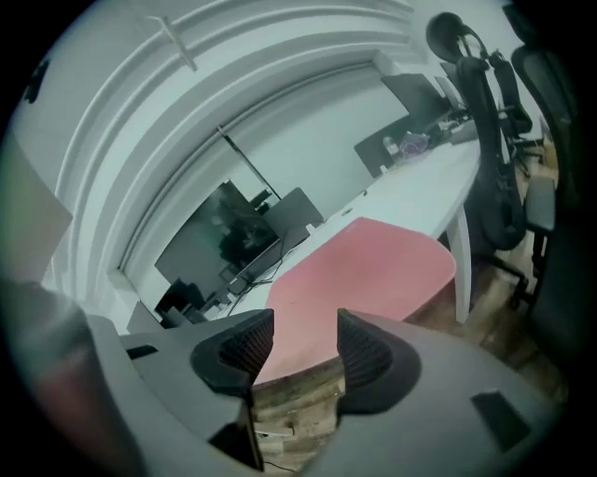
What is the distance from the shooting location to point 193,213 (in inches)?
21.97

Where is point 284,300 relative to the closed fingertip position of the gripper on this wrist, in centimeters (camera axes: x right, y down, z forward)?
(-3.7, 11.7, 28.1)

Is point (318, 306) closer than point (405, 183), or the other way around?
point (318, 306)

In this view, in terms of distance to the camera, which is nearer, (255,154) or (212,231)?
(212,231)

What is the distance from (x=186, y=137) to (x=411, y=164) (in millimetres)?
1444

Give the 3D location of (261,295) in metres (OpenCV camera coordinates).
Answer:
(-0.163, 0.231, 0.565)

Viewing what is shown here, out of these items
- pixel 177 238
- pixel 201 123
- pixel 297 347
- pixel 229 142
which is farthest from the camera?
pixel 229 142

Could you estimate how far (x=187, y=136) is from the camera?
0.70 metres

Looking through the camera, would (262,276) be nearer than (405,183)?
No

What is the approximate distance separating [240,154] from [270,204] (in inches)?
18.12

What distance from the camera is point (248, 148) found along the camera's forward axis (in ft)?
3.04

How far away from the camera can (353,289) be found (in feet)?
0.80

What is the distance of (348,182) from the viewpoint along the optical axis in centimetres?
103.7

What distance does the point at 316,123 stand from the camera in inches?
36.99

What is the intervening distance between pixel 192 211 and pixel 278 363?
1.21 m

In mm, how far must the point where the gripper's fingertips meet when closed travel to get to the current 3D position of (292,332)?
201

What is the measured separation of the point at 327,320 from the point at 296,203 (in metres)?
0.62

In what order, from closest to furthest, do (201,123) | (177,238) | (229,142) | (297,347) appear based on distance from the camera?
(297,347) < (177,238) < (201,123) < (229,142)

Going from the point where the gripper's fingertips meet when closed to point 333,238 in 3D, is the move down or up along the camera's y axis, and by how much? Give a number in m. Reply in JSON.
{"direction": "up", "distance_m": 0.061}

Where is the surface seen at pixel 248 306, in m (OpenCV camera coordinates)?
(-0.226, 0.284, 0.568)

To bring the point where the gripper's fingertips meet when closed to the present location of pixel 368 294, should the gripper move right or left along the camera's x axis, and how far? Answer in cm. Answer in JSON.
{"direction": "right", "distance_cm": 11.7}

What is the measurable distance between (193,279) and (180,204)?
0.74m

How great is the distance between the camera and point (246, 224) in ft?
1.98

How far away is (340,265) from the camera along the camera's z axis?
344 millimetres

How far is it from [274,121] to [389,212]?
109.9 centimetres

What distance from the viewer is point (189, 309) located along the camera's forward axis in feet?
3.52

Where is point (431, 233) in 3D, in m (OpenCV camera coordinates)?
(0.264, -0.016, 0.225)
